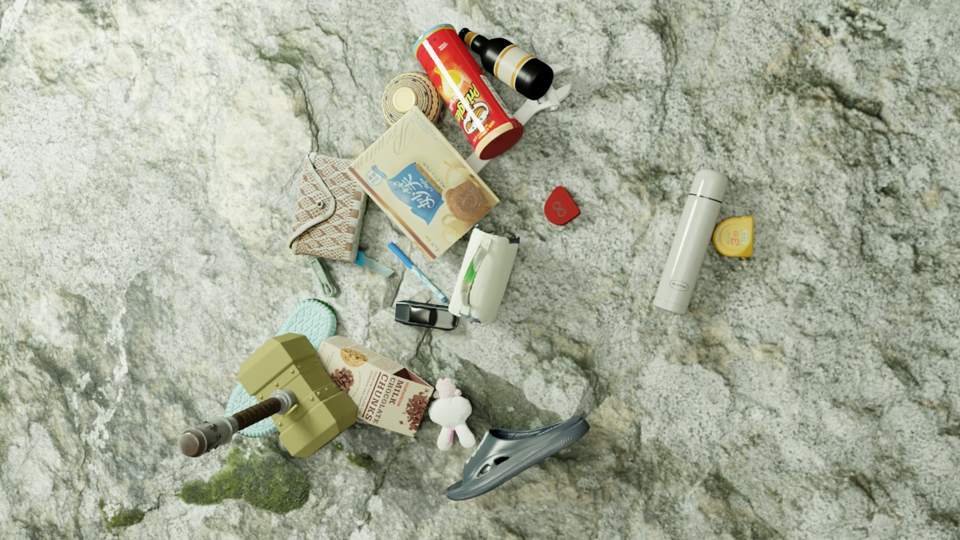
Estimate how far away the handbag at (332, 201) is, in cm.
120.3
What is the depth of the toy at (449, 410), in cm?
118.2
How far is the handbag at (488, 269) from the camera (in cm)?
108.7
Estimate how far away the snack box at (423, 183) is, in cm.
112.1
